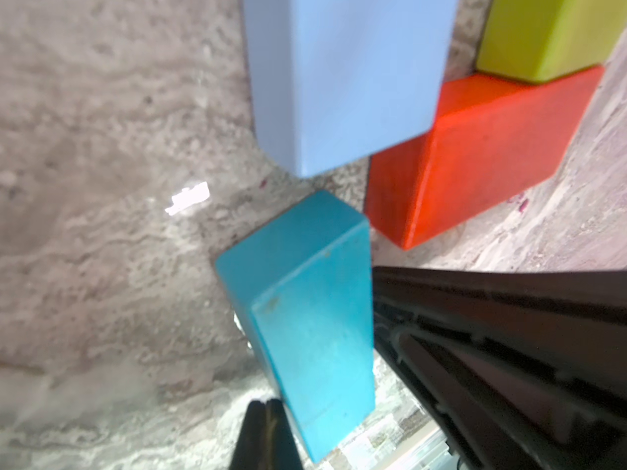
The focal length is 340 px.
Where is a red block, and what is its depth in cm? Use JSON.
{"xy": [496, 142], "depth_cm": 7.3}
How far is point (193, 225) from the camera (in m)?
0.063
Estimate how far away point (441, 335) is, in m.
0.083
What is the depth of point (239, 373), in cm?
9.5
